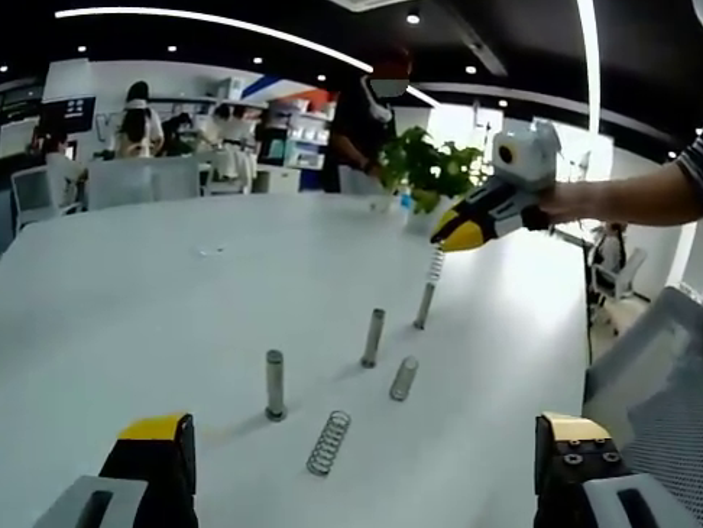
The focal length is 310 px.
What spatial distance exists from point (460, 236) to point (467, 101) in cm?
474.3

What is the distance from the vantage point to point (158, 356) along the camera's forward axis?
0.23 m

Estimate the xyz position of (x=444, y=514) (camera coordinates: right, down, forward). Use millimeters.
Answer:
(60, 156, 138)

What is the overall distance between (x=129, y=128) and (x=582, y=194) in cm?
254.6

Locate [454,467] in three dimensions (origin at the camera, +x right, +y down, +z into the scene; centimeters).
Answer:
(7.5, 14.5, 17.5)

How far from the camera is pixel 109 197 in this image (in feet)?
2.67

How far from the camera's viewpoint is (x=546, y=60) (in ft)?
8.05

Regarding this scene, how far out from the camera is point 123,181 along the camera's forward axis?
0.85m

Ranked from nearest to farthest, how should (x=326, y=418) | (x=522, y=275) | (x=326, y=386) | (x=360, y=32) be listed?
(x=326, y=418)
(x=326, y=386)
(x=522, y=275)
(x=360, y=32)

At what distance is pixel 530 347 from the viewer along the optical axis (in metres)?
0.35

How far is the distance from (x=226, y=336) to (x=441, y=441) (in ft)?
0.75

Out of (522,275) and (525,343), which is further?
(522,275)

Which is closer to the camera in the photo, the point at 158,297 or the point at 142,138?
the point at 158,297

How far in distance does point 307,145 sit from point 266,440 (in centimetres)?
510.7

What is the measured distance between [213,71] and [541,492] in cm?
556.9

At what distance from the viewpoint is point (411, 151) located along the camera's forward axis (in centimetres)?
91.2

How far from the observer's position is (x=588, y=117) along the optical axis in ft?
9.13

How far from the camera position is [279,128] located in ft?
12.22

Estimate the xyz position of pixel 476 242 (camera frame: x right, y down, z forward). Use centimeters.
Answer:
(13.5, -2.5, 31.2)

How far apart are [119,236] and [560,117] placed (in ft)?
15.13

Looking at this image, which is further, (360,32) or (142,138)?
(360,32)

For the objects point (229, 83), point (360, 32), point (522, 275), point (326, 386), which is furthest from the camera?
point (229, 83)

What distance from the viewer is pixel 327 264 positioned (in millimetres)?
541
